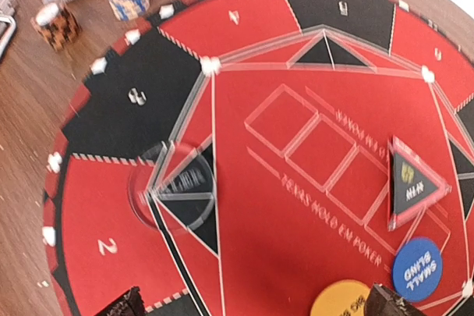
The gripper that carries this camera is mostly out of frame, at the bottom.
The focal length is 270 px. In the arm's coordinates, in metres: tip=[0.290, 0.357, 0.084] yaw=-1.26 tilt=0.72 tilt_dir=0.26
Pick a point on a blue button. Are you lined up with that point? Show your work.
Blue button: pixel (418, 265)
Spot straight below the gripper: (253, 283)
Offset right in the image ≈ 0.123 m
Offset up in the image ≈ -0.001 m
Image right, in the arm's axes = (cos(yaw), sin(yaw)) = (cos(-1.26), sin(-1.26)) = (0.306, -0.952)
Image up, in the arm's axes = (-sin(yaw), cos(yaw)) = (0.952, 0.306)
Move = offset right · image right + offset up · image up = 0.123 · (0.306, -0.952) + (-0.001) · (0.952, 0.306) = (0.037, -0.117) m
Target = tip + move = (0.290, 0.357) + (0.037, -0.117) = (0.327, 0.240) m
Length of the move = √(0.037² + (-0.117)²) = 0.123 m
Lined up (within 0.02 m)? 0.123 ≥ 0.02, so no
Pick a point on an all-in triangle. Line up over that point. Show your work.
All-in triangle: pixel (418, 187)
Spot straight below the gripper: (253, 283)
Offset right in the image ≈ 0.127 m
Offset up in the image ≈ 0.059 m
Image right, in the arm's axes = (cos(yaw), sin(yaw)) = (cos(-1.26), sin(-1.26)) = (0.306, -0.952)
Image up, in the arm's axes = (-sin(yaw), cos(yaw)) = (0.952, 0.306)
Move = offset right · image right + offset up · image up = 0.127 · (0.306, -0.952) + 0.059 · (0.952, 0.306) = (0.095, -0.103) m
Target = tip + move = (0.290, 0.357) + (0.095, -0.103) = (0.385, 0.254) m
Length of the move = √(0.095² + (-0.103)²) = 0.140 m
Lined up already (within 0.02 m)? 0.140 ≥ 0.02, so no
